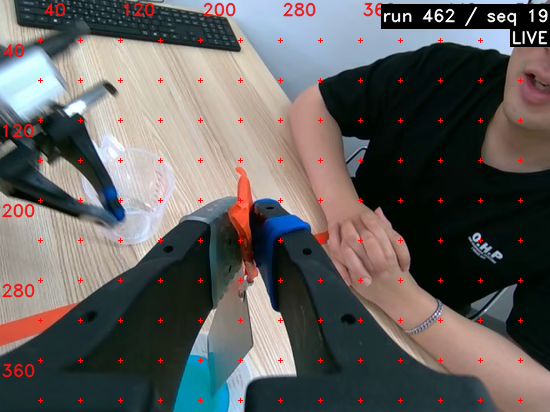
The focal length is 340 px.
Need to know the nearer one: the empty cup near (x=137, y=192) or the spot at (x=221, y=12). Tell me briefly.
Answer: I'd say the empty cup near (x=137, y=192).
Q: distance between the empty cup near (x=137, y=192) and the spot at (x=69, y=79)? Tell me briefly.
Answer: Roughly 253 mm.
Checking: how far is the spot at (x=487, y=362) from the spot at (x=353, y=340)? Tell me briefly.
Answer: I'd say 509 mm.
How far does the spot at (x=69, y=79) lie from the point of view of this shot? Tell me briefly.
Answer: The camera is 538 mm from the spot at (x=69, y=79).
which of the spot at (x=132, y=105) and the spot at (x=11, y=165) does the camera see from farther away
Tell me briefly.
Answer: The spot at (x=132, y=105) is deeper.
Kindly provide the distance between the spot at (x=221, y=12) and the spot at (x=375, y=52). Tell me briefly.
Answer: About 400 mm apart.
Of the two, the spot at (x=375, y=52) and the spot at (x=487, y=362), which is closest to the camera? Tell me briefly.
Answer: The spot at (x=487, y=362).
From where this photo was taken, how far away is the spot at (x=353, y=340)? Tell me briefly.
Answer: I'd estimate 61 mm.
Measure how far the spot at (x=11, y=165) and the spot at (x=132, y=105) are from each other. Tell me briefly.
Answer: I get 359 mm.
